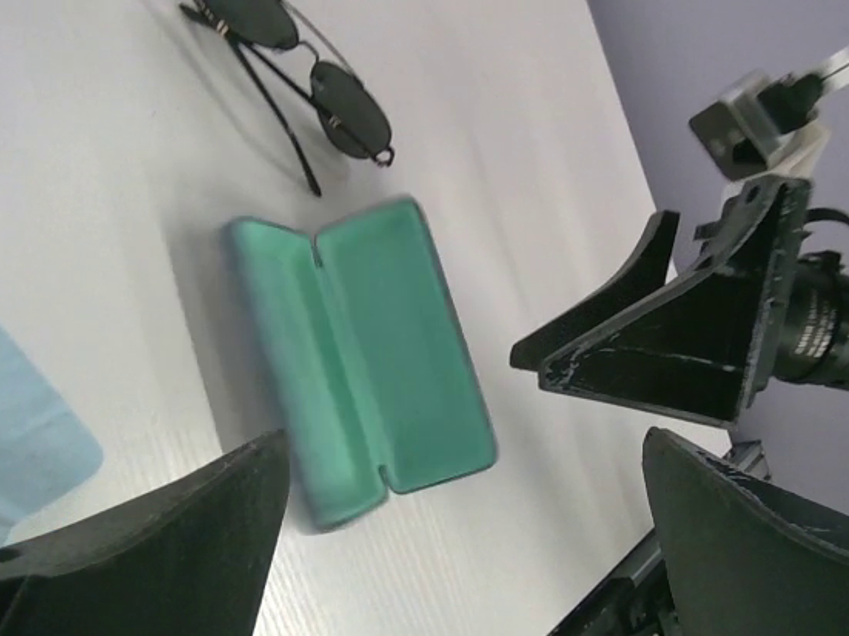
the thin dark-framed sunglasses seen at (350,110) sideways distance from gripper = Left by 69 millimetres
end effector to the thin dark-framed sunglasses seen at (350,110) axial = 266 millimetres
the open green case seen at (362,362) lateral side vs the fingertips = Left
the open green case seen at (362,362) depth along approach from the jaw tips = 126 millimetres
